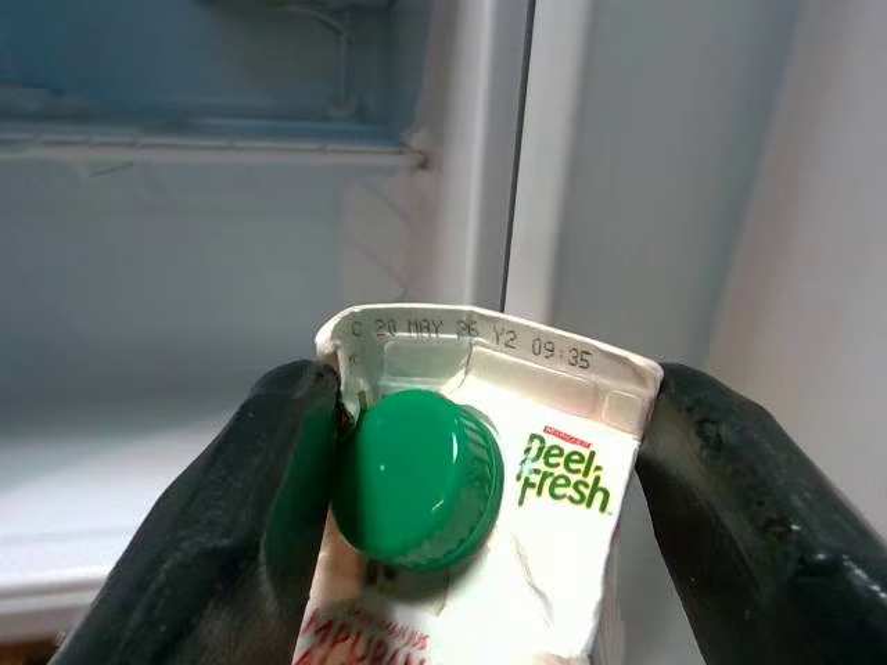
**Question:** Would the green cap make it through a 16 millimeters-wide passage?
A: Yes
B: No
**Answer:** B

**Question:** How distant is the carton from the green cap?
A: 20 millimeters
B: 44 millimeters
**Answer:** A

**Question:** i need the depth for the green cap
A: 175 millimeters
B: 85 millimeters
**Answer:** B

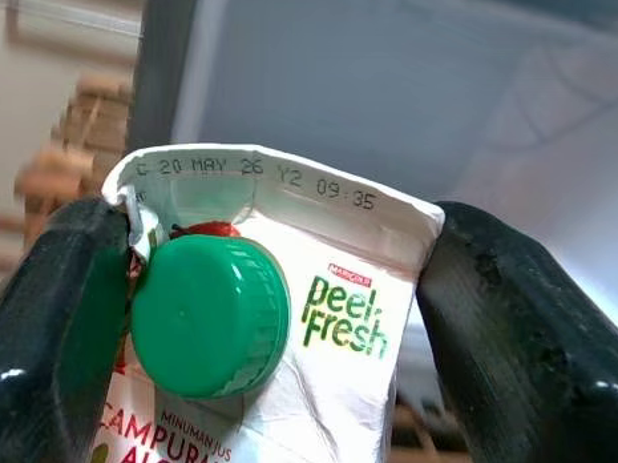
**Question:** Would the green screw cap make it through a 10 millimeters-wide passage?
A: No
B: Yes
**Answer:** A

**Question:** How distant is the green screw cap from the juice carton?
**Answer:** 10 millimeters

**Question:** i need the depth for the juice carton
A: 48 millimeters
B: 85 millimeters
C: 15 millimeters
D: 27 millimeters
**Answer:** B

